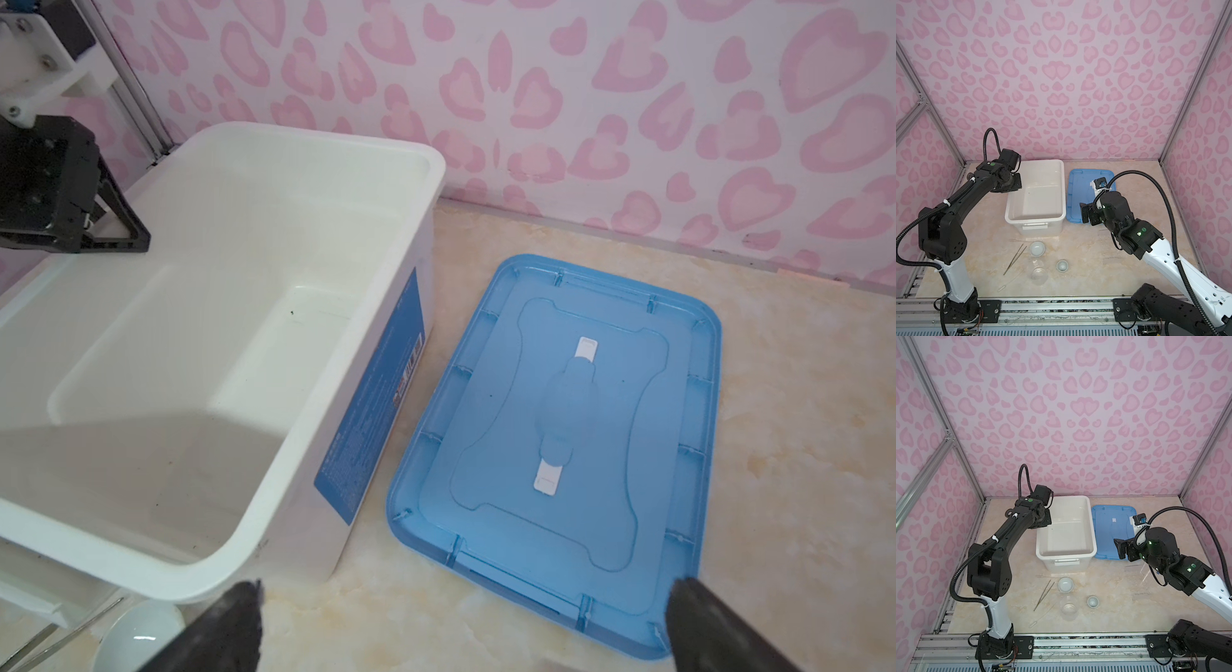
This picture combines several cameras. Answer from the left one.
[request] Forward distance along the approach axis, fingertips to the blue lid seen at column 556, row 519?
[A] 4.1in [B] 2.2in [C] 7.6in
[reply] C
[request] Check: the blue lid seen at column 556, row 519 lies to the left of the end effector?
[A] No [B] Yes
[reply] A
